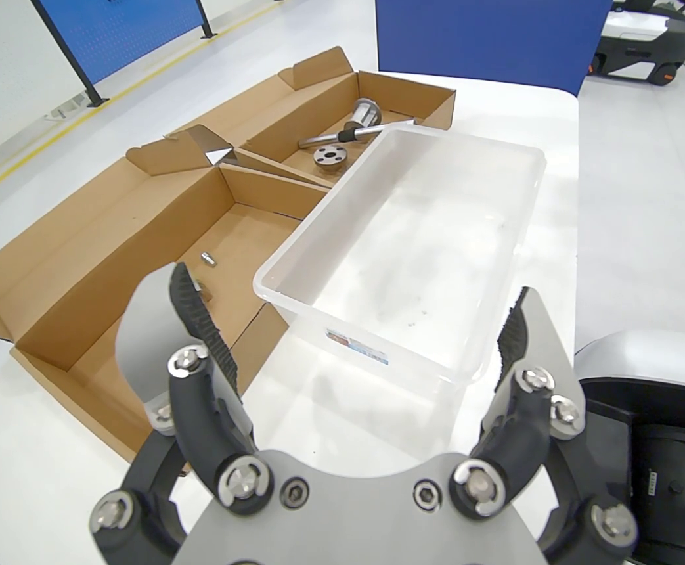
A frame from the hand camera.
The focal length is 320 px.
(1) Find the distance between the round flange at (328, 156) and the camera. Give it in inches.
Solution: About 20.5 inches
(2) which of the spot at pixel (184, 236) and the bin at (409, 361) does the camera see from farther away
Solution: The spot at pixel (184, 236)
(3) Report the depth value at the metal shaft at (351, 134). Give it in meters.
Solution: About 0.495 meters
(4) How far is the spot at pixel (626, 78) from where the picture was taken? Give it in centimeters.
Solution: About 178.5 centimeters
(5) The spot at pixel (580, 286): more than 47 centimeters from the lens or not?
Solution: Yes
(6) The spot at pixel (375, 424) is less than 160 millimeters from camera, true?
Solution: No
